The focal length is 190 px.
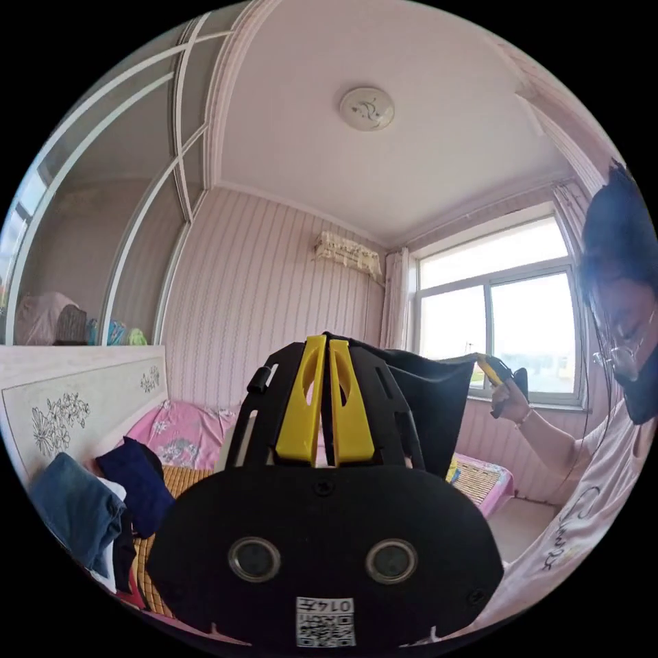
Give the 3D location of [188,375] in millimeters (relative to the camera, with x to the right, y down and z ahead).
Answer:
(-1533, 431, 1726)

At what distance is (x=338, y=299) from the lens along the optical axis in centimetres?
263.5

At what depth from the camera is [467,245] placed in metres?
2.339

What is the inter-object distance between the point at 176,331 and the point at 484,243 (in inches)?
164.47

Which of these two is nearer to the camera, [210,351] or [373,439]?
[373,439]

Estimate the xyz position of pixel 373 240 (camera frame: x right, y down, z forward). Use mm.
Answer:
(726, -1602, 3005)

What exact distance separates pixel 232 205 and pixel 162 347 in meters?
1.855

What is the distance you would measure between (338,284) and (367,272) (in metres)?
0.559

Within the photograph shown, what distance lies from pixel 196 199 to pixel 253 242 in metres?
0.969

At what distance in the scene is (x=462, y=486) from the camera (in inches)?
32.96

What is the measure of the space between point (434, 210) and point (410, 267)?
999mm

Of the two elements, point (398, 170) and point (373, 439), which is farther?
point (398, 170)

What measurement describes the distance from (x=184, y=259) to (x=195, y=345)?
97.3cm

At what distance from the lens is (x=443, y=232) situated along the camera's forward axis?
2379mm

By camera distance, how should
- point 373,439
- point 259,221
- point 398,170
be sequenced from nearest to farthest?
point 373,439 → point 398,170 → point 259,221

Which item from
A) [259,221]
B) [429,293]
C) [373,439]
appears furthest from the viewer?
[429,293]

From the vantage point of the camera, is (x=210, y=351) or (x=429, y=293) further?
(x=429, y=293)

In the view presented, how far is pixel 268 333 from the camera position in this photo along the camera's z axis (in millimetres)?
2172

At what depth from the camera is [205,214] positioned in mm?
1759

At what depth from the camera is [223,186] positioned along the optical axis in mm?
1817

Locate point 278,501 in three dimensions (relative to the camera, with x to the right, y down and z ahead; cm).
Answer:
(-1.5, 4.7, 4.1)

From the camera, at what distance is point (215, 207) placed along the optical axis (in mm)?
1811

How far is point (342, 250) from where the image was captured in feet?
8.282
